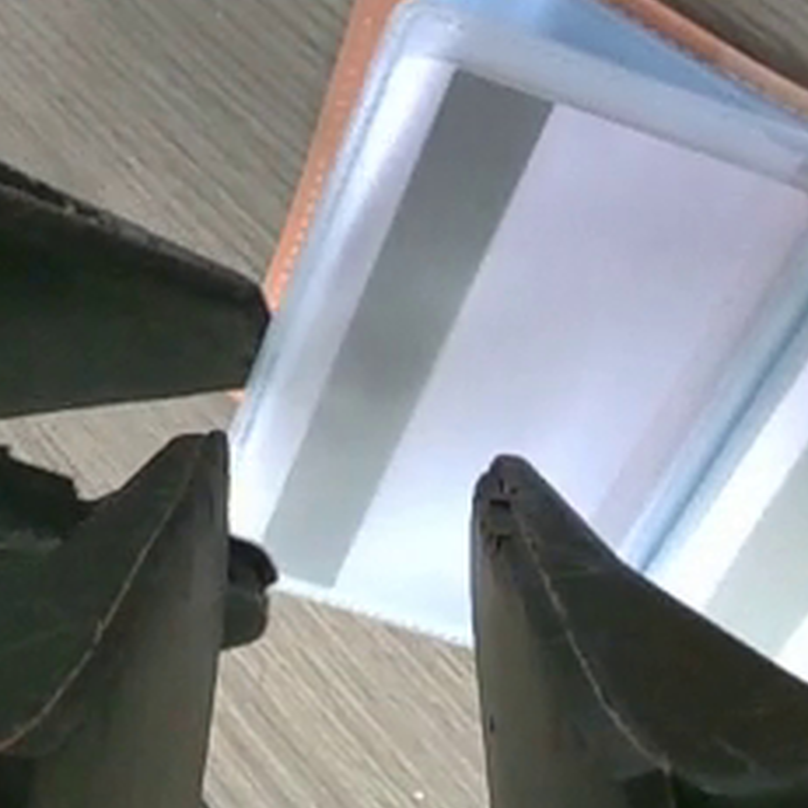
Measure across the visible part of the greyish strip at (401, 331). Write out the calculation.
Real span ≈ 1.2 cm
Edge pixels: (359, 312), (438, 348)
Span in the image = √((438 - 359)² + (348 - 312)²) = 87 px
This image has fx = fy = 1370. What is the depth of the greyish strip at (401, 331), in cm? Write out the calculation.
Distance = focal length × real span / span in the image = 1370 × 1.2 / 87 = 18.9 cm
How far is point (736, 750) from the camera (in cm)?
6.9
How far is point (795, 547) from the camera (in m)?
0.182
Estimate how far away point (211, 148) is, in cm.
25.3
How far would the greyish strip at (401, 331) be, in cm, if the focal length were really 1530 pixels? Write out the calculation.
Distance = focal length × real span / span in the image = 1530 × 1.2 / 87 = 21.1 cm
